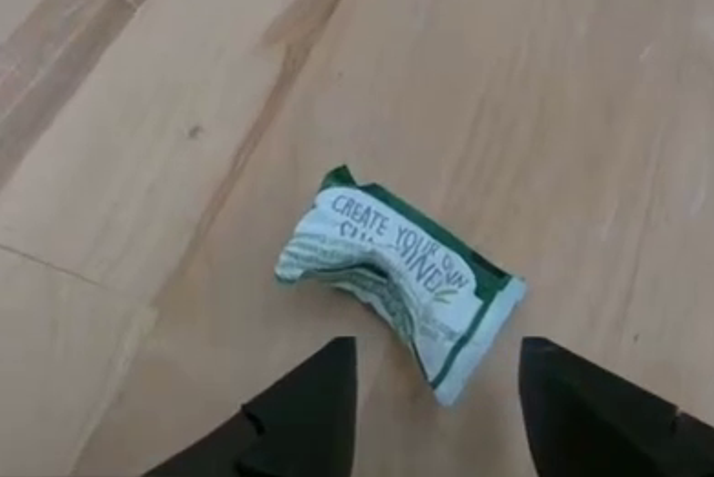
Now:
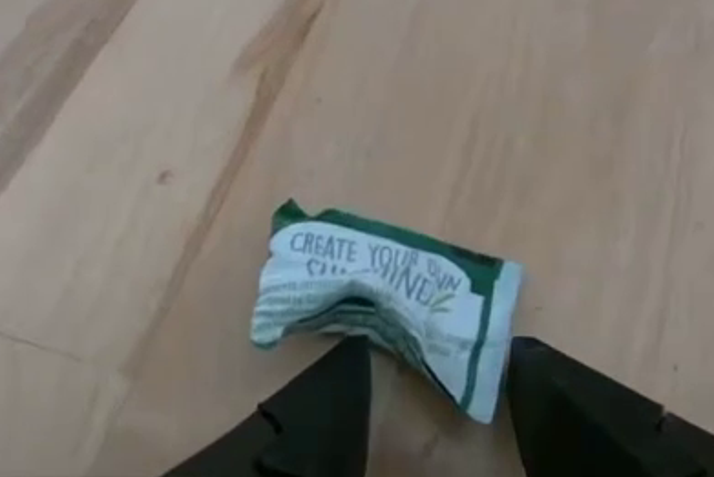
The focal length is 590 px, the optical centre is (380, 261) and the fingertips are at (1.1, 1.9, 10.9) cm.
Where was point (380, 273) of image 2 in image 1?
[401, 252]
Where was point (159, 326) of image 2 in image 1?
[189, 263]
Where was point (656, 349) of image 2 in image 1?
[623, 327]
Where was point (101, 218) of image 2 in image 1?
[139, 169]
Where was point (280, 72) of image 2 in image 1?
[305, 46]
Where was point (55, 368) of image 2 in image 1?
[90, 296]
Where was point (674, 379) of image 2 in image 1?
[634, 347]
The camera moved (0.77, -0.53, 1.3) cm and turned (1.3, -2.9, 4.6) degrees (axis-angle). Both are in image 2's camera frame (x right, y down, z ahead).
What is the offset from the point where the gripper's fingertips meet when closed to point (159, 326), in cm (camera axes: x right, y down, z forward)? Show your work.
Match in image 1: (189, 263)
Lens distortion: small
Without the rotation = (189, 263) rotated by (-1.3, 2.9, -4.6) degrees = (223, 290)
Parallax in x = 223 − 159 = 64 px
Pixels from centre = 223 − 380 = -157 px
Depth = (focal length × move right − pixels from centre × move ahead) ÷ parallax = (590 × 0.77 − (-157) × 1.3) ÷ 64 = (454.3 − (-204.1)) ÷ 64 = 658.4 ÷ 64 = 10.3 cm
Right of the camera = (x − centre x) × depth ÷ focal length = (159 − 380) × 10.3 ÷ 590 = -3.9 cm
Down from the camera = (y − centre y) × depth ÷ focal length = (326 − 261) × 10.3 ÷ 590 = 1.1 cm
From the fingertips = (right, down, depth) − fingertips = (-3.9, 1.1, 10.3) − (1.1, 1.9, 10.9) = (-5.0, -0.8, -0.6) cm
Between the fingers? maybe
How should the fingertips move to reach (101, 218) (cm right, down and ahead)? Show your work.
Match in image 1: (139, 169)
Lens distortion: small
Without the rotation = (139, 169) rotated by (-1.3, 2.9, -4.6) degrees = (168, 202)
Parallax in x = 168 − 101 = 67 px
Pixels from centre = 168 − 380 = -212 px
Depth = (focal length × move right − pixels from centre × move ahead) ÷ parallax = (590 × 0.77 − (-212) × 1.3) ÷ 67 = (454.3 − (-275.6)) ÷ 67 = 729.9 ÷ 67 = 10.9 cm
Right of the camera = (x − centre x) × depth ÷ focal length = (101 − 380) × 10.9 ÷ 590 = -5.2 cm
Down from the camera = (y − centre y) × depth ÷ focal length = (218 − 261) × 10.9 ÷ 590 = -0.8 cm
From the fingertips = (right, down, depth) − fingertips = (-5.2, -0.8, 10.9) − (1.1, 1.9, 10.9) = (-6.3, -2.7, 0.0) cm
Between the fingers? no
